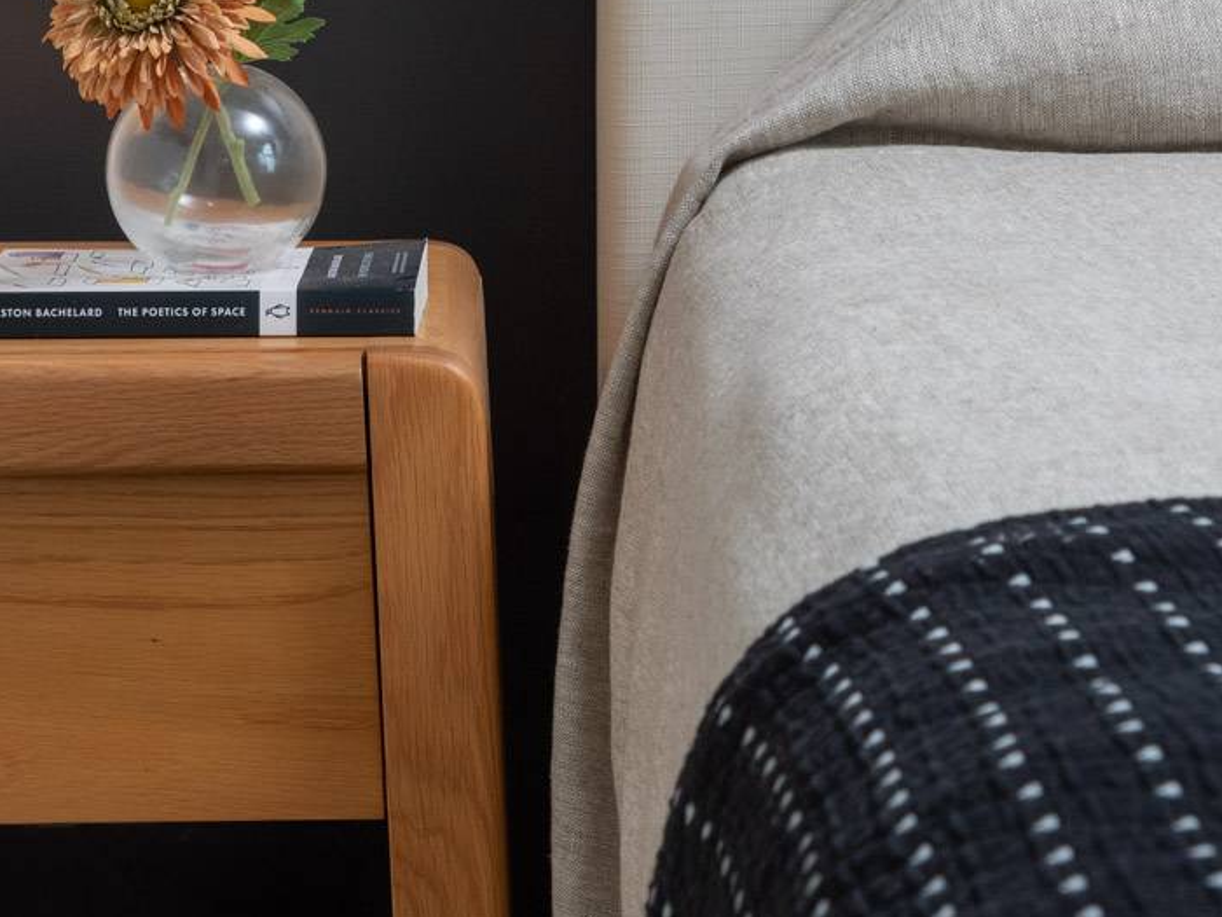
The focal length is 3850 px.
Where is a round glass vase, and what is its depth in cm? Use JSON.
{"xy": [220, 179], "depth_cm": 175.0}
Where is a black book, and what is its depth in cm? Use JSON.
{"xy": [205, 299], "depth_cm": 167.6}
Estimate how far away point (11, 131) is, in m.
2.049
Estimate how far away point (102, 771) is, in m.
1.649
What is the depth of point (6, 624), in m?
1.645
